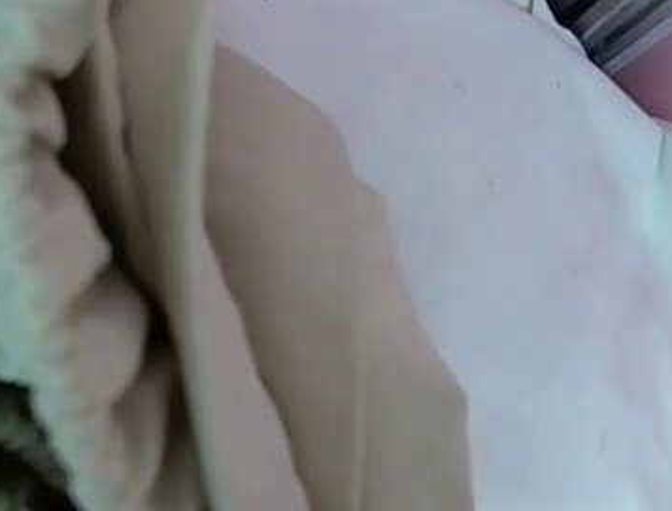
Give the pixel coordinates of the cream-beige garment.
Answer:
[299, 366]

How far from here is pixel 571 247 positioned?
0.249 m

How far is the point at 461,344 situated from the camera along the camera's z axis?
0.697 ft

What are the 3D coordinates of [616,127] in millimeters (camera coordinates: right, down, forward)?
(107, -50, 286)

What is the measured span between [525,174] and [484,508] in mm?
108

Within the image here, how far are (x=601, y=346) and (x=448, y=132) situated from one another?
0.268ft

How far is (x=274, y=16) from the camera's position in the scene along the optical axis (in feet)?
0.762

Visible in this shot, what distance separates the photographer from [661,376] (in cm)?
25.3

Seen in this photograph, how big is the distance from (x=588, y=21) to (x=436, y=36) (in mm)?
108

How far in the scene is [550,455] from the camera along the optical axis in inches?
8.41

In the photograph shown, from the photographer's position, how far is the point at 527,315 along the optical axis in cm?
22.8

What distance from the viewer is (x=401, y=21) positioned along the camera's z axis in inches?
9.90

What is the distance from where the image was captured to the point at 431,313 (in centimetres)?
21.3

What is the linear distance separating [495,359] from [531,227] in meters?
0.049

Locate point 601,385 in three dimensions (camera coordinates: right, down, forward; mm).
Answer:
(83, 39, 234)
